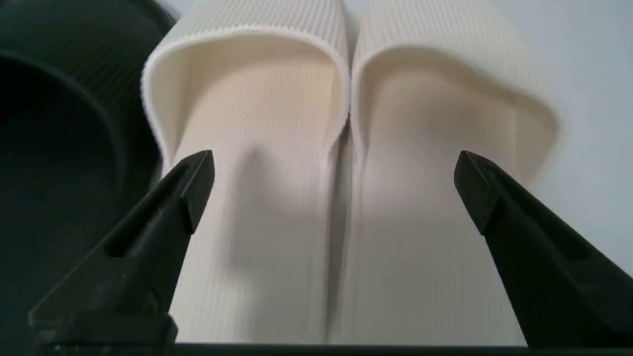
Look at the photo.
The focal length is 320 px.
the spot at (290, 308) z-depth - 17 centimeters
the spot at (328, 285) z-depth - 18 centimeters
the spot at (308, 317) z-depth - 17 centimeters
the spot at (319, 334) z-depth - 17 centimeters
the spot at (437, 334) z-depth - 16 centimeters
the spot at (340, 336) z-depth - 17 centimeters
